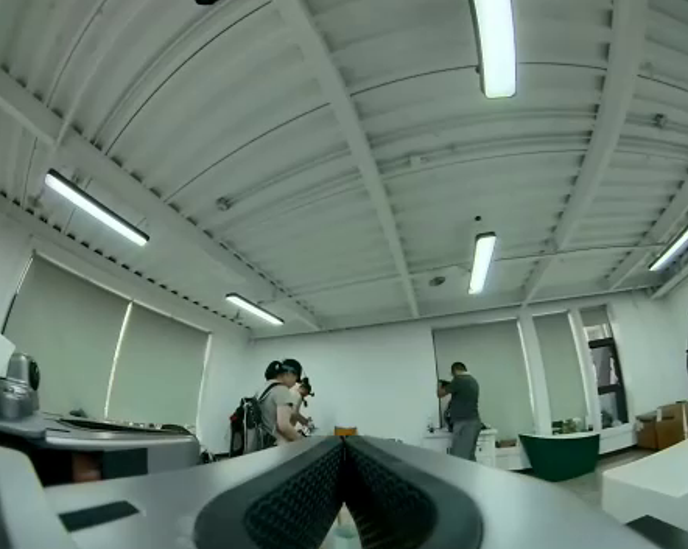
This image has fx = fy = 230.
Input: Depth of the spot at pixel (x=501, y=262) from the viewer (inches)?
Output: Depth: 104.8 in.
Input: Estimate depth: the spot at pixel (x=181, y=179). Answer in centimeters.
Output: About 185.4 cm.
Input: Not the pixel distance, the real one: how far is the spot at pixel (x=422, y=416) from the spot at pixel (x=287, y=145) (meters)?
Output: Roughly 4.018 m in a straight line.
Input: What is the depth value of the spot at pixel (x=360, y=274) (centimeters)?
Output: It's 322.0 cm away.
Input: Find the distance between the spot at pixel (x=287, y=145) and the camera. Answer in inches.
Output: Maybe 66.7 in.
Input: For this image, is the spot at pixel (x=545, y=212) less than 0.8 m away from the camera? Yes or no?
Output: No.
